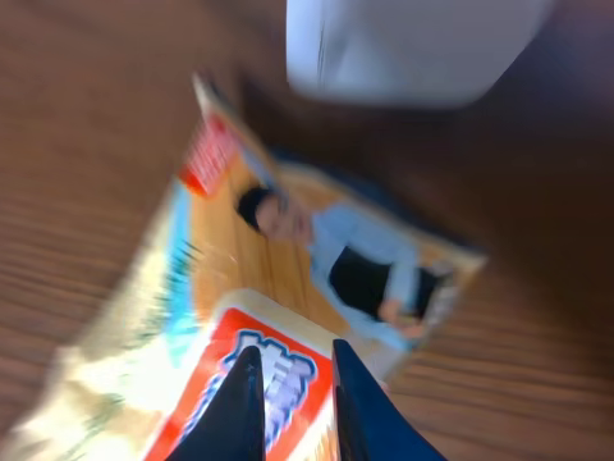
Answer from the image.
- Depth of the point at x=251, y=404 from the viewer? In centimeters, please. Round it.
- 7 centimeters.
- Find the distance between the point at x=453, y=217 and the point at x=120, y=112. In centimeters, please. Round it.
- 17 centimeters.
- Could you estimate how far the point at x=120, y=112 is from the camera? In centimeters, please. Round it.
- 20 centimeters.
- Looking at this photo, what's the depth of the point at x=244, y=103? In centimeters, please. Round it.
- 20 centimeters.
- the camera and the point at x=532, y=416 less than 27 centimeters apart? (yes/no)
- Yes.
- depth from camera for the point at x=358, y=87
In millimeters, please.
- 204 millimeters.
